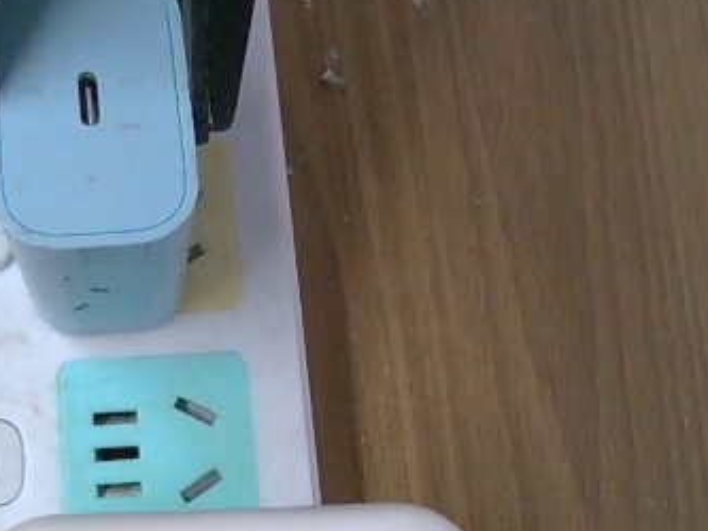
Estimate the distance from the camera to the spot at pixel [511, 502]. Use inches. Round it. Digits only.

7

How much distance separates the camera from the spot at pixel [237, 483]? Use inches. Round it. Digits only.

6

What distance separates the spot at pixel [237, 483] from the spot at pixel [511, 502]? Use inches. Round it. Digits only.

3

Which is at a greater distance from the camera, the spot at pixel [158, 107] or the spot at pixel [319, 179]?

spot at pixel [319, 179]

